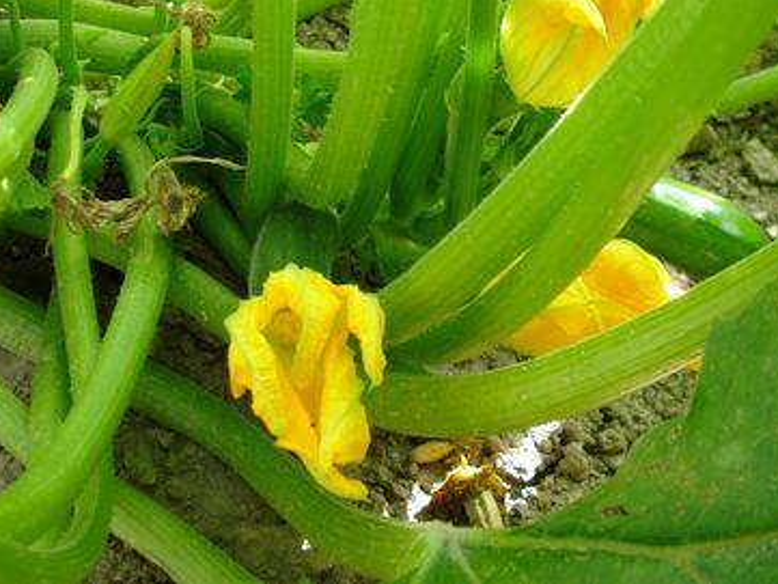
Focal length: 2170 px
more distant: the wilted yellow flower located at (x=309, y=369) or the green zucchini fruit located at (x=692, y=229):
green zucchini fruit
the wilted yellow flower located at (x=309, y=369) grip opening (inches):
2.4
the wilted yellow flower located at (x=309, y=369) maximum length (inches):
3.6
width of the green zucchini fruit located at (x=692, y=229) in scene (inches):
1.6
